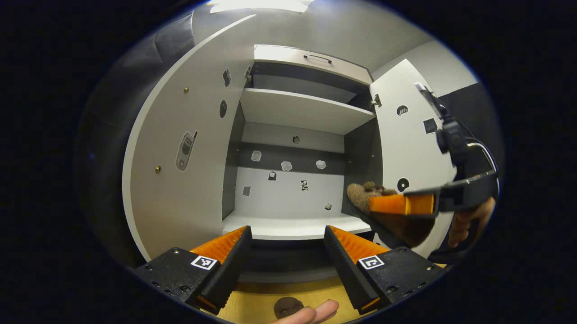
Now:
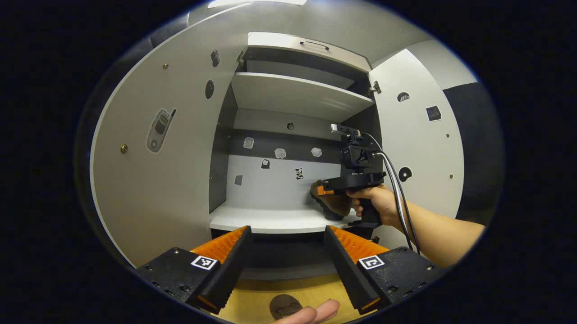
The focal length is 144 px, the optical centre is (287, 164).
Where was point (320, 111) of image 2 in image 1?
[323, 125]
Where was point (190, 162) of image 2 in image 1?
[208, 176]
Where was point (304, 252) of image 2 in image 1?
[309, 259]
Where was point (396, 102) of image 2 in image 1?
[395, 115]
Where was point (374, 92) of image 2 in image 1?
[375, 105]
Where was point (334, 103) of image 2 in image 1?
[337, 117]
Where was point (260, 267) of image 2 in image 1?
[266, 272]
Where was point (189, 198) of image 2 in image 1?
[206, 209]
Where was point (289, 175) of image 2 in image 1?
[295, 187]
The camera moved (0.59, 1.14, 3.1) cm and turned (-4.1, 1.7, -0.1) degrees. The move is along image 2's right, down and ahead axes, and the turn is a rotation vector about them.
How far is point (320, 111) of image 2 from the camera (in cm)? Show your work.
Same point in image 1: (323, 125)
Lens distortion: too large to triangulate
Estimated depth: about 53.2 cm
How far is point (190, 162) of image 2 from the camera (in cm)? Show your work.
Same point in image 1: (208, 176)
Lens distortion: too large to triangulate
Estimated depth: about 17.7 cm
